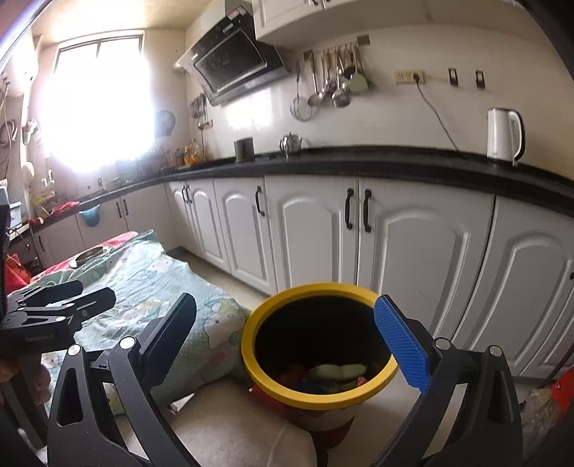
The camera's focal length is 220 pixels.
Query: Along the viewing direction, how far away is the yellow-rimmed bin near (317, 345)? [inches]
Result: 18.7 in
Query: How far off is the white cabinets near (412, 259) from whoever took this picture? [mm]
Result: 552 mm
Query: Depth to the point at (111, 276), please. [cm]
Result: 43.7 cm
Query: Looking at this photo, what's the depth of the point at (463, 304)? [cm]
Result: 46.7 cm
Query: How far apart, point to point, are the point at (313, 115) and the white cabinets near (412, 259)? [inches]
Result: 40.6 in
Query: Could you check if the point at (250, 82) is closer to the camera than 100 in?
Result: Yes
